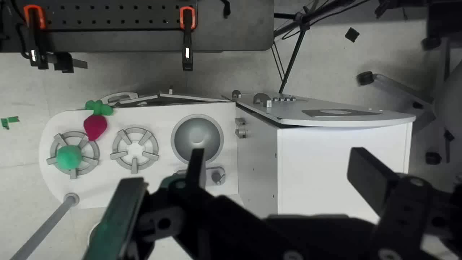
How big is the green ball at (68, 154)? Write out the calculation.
Physical span ~ 6.4 cm
Endpoints: (66, 145), (71, 169)
Span in the image = sqrt((71 - 66)**2 + (169 - 145)**2) = 25 px
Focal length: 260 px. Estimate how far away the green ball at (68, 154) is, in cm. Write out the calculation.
Distance from the camera = focal length * physical span / span in the image = 260 * 6.4 / 25 = 66.6 cm
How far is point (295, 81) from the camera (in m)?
1.286
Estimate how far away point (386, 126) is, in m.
0.462
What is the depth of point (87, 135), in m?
0.751
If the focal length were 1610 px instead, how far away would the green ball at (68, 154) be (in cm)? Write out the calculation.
Distance from the camera = focal length * physical span / span in the image = 1610 * 6.4 / 25 = 412.2 cm
